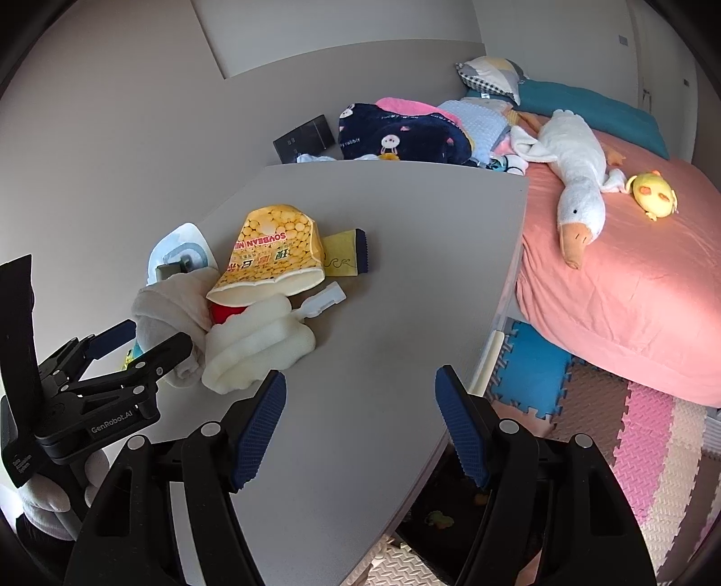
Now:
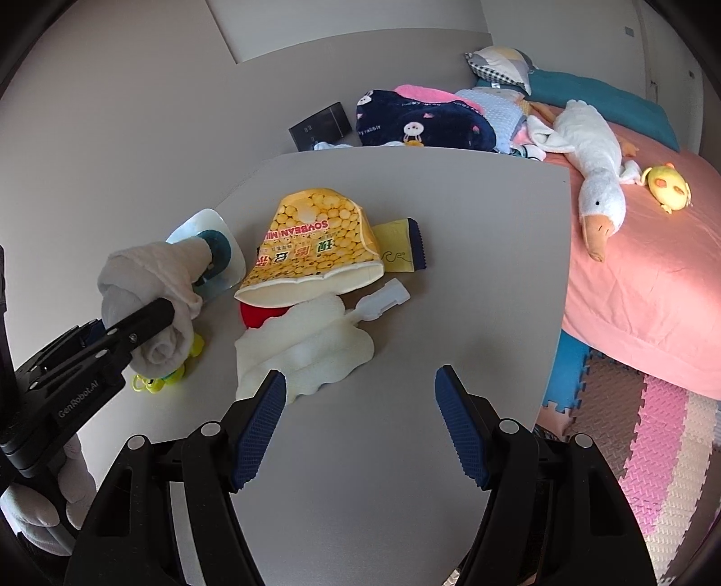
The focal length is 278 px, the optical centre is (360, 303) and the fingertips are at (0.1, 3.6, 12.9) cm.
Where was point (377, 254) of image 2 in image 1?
[320, 261]
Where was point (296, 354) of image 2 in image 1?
[247, 343]
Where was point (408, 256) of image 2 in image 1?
[353, 262]
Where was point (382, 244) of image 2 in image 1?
[330, 252]
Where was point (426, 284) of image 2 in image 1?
[367, 287]
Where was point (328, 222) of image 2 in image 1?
[285, 234]
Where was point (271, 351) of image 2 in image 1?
[230, 342]
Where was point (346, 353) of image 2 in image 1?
[289, 344]
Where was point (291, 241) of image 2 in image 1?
[255, 250]
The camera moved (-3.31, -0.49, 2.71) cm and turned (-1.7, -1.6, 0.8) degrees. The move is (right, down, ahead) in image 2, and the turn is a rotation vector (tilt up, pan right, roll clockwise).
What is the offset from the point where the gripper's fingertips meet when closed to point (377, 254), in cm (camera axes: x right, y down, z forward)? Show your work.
Match in image 1: (320, 261)
Lens distortion: small
With the camera's turn undone = (320, 261) rotated by (1.7, 1.6, -0.8) degrees = (327, 253)
Shift in x = 327 - 377 = -50 px
Pixels from centre = 327 - 360 = -33 px
Depth = (focal length · move right - pixels from centre · move ahead) / shift = (278 · (-3.31) - (-33) · 2.71) / (-50) = (-920.18 - (-89.43)) / (-50) = -830.75 / (-50) = 16.6 cm
Right of the camera = (x - centre x) · depth / focal length = (377 - 360) · 16.6 / 278 = 1.0 cm
Down from the camera = (y - centre y) · depth / focal length = (254 - 303) · 16.6 / 278 = -2.9 cm
From the fingertips = (right, down, depth) - fingertips = (1.0, -2.9, 16.6) - (0.1, 3.6, 12.9) = (0.9, -6.5, 3.7) cm
Between the fingers? no
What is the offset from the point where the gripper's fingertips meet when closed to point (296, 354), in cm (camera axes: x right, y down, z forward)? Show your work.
Match in image 1: (247, 343)
Lens distortion: too large to triangulate
Depth ≈ 14.0 cm
Right of the camera ≈ -3.3 cm
Down from the camera ≈ 2.7 cm
From the fingertips = (right, down, depth) - fingertips = (-3.3, 2.7, 14.0) - (0.1, 3.6, 12.9) = (-3.4, -0.9, 1.1) cm
Between the fingers? maybe
